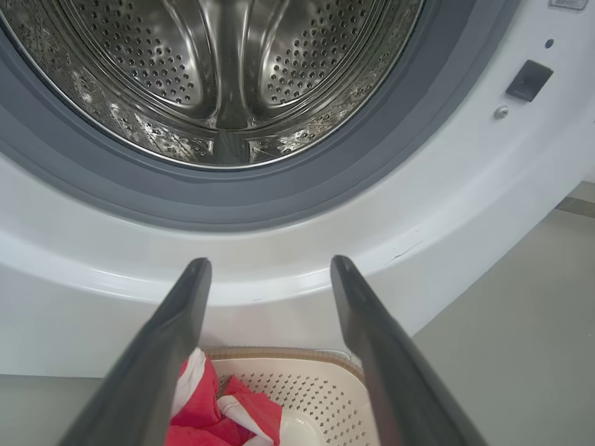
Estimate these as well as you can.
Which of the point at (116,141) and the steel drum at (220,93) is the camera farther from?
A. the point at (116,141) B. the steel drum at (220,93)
B. the steel drum at (220,93)
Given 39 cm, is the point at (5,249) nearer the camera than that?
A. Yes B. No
A. Yes
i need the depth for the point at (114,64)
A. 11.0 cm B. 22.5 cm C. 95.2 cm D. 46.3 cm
D. 46.3 cm
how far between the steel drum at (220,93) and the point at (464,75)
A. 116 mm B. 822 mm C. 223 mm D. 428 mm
D. 428 mm
